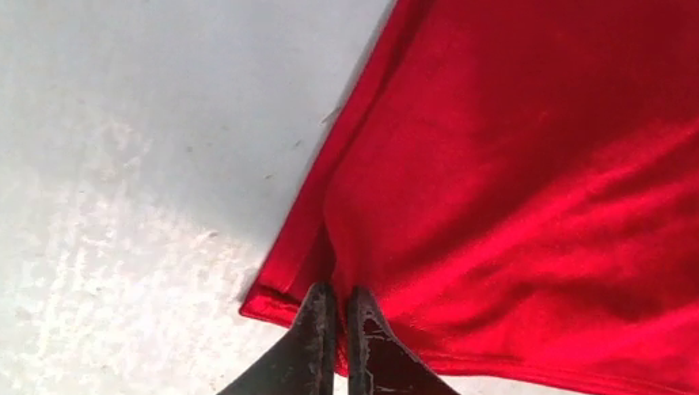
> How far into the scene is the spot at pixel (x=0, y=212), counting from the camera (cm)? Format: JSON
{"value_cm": 12.2}
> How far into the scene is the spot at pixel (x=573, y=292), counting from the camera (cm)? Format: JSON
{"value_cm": 17.4}
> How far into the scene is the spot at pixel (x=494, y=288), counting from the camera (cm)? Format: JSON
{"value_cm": 16.5}
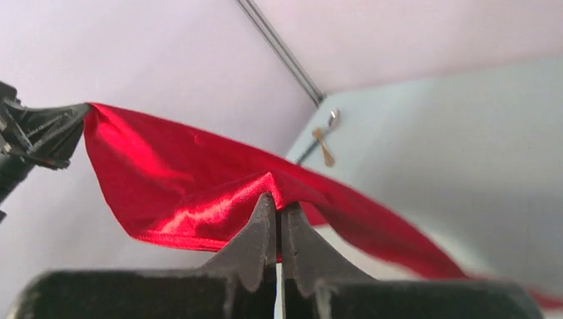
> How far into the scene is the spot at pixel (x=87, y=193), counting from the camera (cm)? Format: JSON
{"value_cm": 83.2}
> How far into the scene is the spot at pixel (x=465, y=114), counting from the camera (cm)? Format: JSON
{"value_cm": 71.3}
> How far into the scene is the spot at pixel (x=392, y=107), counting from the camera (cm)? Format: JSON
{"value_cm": 88.4}
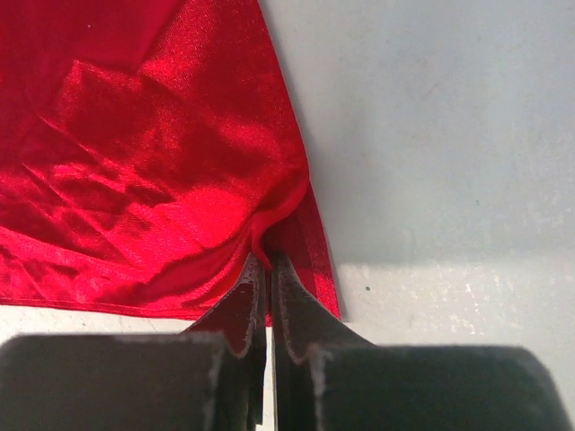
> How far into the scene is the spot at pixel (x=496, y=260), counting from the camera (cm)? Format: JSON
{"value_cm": 11.7}
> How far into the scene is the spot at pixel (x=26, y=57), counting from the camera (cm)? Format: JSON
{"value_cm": 15.1}
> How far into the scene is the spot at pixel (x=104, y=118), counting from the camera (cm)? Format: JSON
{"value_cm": 15.2}
